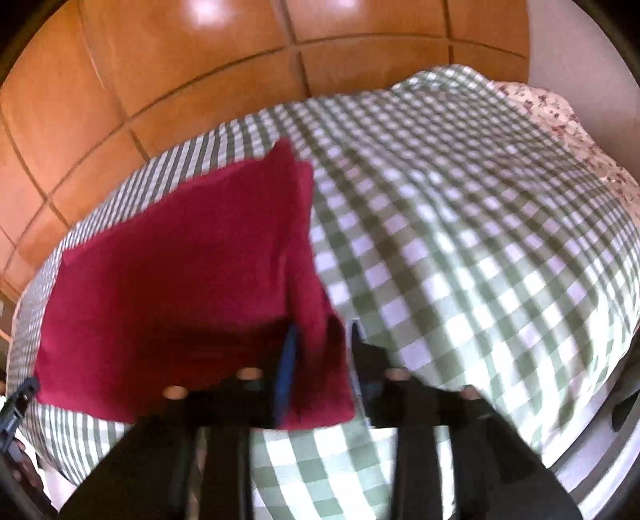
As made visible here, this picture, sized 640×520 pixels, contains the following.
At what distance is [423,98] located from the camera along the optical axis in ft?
1.141

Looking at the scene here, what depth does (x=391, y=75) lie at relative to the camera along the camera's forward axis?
43.3 centimetres

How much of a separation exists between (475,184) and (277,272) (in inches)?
8.61

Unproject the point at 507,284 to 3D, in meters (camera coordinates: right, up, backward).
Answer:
(0.134, -0.011, -0.139)

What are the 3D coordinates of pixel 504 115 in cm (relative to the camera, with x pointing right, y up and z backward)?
(34.7, 29.2, -29.7)

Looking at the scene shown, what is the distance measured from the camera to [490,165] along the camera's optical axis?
0.747 feet

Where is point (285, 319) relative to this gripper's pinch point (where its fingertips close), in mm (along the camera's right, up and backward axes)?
(-21, 9, -4)

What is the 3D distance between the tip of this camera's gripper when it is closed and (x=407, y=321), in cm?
5.0

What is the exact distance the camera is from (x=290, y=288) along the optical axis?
0.139 m

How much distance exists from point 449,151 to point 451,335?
0.249 m

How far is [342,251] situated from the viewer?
0.593ft

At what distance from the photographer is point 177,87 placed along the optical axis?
34.4 centimetres

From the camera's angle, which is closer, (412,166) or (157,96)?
(412,166)

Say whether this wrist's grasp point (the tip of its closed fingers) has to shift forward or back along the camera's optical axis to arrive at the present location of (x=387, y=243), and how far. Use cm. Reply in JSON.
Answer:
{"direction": "forward", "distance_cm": 3.9}

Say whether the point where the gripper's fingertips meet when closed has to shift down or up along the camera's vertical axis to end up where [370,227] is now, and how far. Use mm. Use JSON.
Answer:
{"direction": "up", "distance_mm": 68}

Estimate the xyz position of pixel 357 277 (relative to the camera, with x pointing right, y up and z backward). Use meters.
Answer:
(0.025, -0.006, -0.164)

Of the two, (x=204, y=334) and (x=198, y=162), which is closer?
(x=204, y=334)

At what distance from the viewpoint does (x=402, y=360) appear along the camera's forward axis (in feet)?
0.412

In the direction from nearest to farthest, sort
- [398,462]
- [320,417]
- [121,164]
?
[398,462] < [320,417] < [121,164]

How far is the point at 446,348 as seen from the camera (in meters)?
0.118

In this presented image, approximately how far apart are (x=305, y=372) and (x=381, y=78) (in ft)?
2.013

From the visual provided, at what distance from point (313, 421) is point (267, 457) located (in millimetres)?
45

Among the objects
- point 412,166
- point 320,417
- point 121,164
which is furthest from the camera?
point 121,164

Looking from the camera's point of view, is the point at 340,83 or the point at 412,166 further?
the point at 340,83

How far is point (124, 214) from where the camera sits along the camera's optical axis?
1.114ft

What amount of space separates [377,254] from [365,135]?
230 mm

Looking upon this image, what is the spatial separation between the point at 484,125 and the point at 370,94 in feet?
0.735
